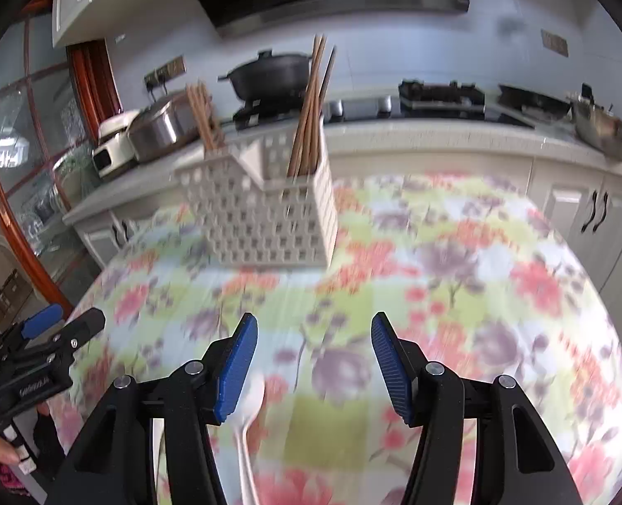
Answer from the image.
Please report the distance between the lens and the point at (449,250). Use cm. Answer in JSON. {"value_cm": 26.3}
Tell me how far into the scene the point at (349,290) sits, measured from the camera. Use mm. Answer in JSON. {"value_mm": 249}
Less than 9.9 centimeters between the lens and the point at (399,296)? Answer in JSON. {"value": false}
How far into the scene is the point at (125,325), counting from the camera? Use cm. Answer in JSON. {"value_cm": 26.7}
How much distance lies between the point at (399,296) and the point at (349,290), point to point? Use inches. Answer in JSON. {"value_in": 2.0}
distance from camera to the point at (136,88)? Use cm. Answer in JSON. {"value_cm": 85.3}
